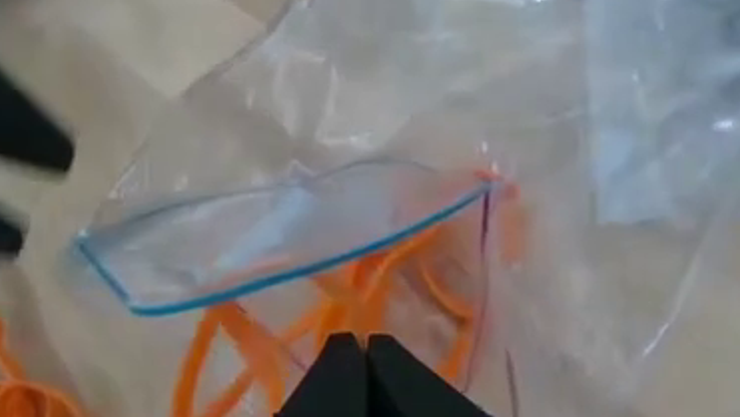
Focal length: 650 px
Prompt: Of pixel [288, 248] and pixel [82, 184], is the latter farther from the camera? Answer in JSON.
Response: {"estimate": true}

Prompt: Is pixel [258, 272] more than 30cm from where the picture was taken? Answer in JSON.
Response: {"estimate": false}

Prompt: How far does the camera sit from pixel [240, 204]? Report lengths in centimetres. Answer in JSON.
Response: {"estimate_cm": 21.2}

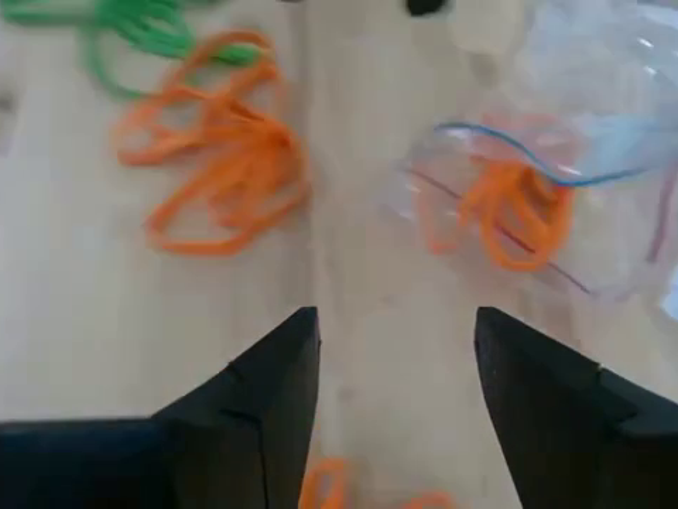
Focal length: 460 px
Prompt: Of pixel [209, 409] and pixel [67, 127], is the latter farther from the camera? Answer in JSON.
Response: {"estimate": true}

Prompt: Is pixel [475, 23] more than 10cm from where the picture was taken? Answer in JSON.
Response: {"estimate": true}

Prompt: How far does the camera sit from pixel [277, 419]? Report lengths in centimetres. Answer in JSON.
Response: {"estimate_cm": 6.6}

